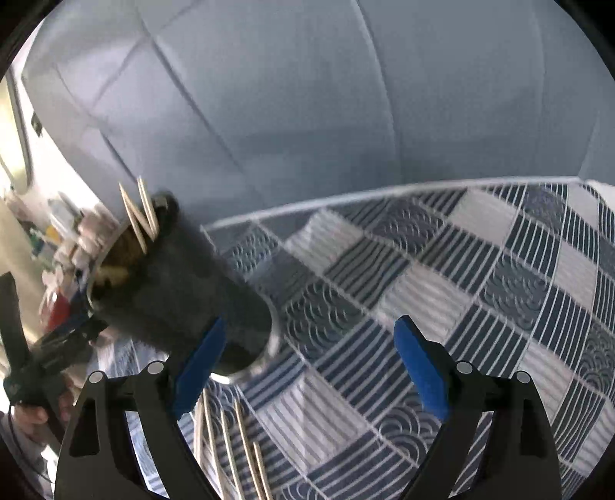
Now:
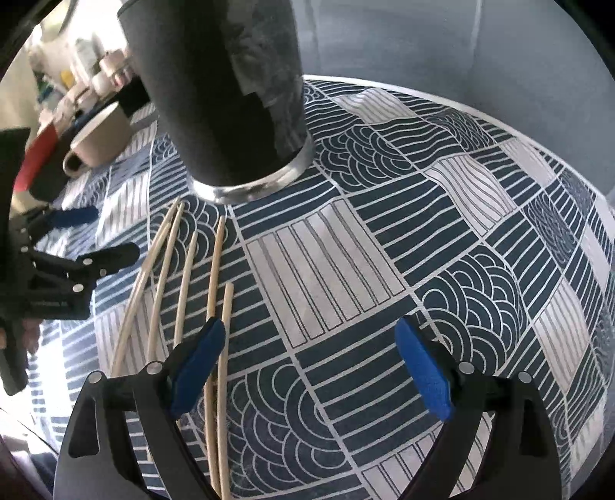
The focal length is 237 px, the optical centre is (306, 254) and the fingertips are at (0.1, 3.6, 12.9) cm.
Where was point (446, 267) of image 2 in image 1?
[397, 401]
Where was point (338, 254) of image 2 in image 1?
[317, 414]
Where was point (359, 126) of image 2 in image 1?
[312, 282]
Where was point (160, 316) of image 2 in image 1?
[219, 464]
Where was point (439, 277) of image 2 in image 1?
[393, 409]
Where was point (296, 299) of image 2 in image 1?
[298, 445]
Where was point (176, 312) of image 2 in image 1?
[229, 461]
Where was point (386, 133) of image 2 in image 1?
[336, 276]
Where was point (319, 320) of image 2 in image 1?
[314, 456]
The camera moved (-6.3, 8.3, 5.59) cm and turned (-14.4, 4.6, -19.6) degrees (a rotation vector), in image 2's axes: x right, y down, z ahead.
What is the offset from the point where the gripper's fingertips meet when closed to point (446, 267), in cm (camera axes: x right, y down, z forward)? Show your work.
Match in image 1: (397, 401)
Lens distortion: too large to triangulate
Depth ≈ 12.7 cm
Right of the camera ≈ 8.6 cm
Down from the camera ≈ 0.8 cm
From the fingertips = (right, down, depth) - fingertips = (8.6, 0.8, 12.7) - (0.1, 3.6, 12.9) = (8.5, -2.8, -0.2) cm
Would the fingertips close on that exact spot? no
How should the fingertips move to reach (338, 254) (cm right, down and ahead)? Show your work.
Match in image 1: (317, 414)
Lens distortion: too large to triangulate
Depth ≈ 13.9 cm
Right of the camera = (x - centre x) × depth / focal length = (338 - 306) × 13.9 / 237 = 1.9 cm
Down from the camera = (y - centre y) × depth / focal length = (254 - 254) × 13.9 / 237 = 0.0 cm
From the fingertips = (right, down, depth) - fingertips = (1.9, 0.0, 13.9) - (0.1, 3.6, 12.9) = (1.8, -3.6, 1.0) cm
Would the fingertips close on that exact spot? no
